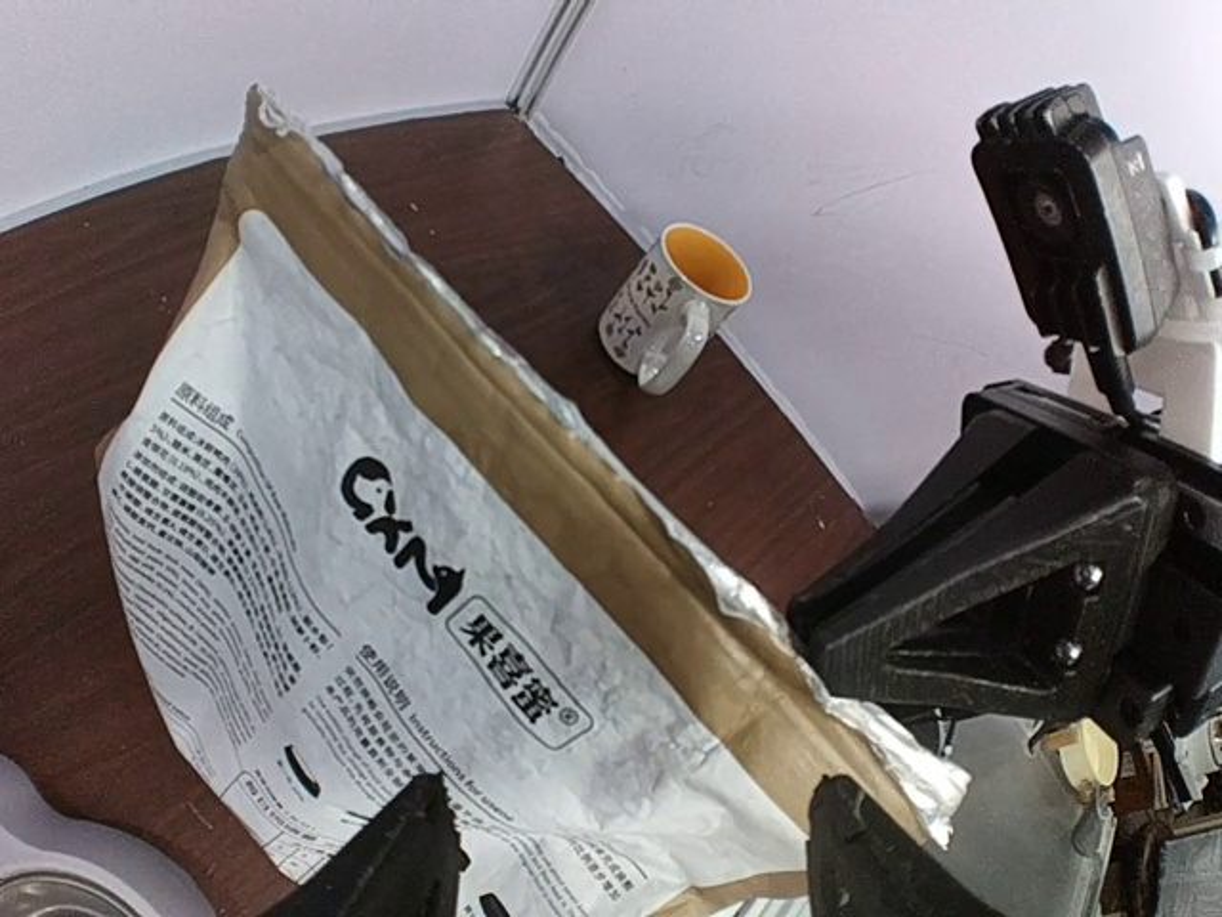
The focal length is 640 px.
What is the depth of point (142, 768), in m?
0.26
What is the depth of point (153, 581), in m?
0.17
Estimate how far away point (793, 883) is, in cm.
14.9
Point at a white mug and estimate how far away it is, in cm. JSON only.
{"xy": [659, 323], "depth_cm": 50.4}
